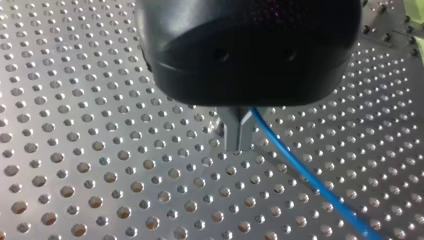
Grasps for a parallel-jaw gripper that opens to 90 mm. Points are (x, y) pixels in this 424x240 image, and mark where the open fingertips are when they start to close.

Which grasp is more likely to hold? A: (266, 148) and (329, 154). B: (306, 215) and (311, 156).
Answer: B

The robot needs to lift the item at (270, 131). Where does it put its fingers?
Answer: [[240, 139], [349, 171]]

